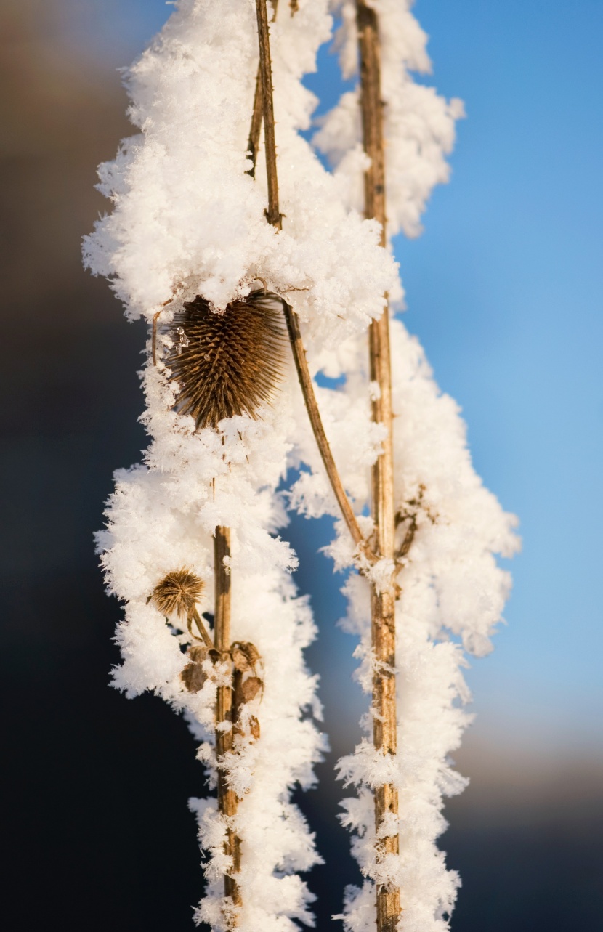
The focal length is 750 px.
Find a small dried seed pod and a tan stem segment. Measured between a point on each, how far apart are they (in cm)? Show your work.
Small dried seed pod: pixel (227, 356), depth ≈ 25.6 cm
Tan stem segment: pixel (224, 712), depth ≈ 26.5 cm
Gap across the image ≈ 12.5 cm
Depth gap = 26.5 - 25.6 = 0.9 cm
Straight-line distance = √(gap across the image² + depth gap²) = √(12.5² + 0.9²) = 12.5 cm
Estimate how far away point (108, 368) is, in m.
0.36
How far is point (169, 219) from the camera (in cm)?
23.9
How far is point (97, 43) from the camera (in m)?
0.36
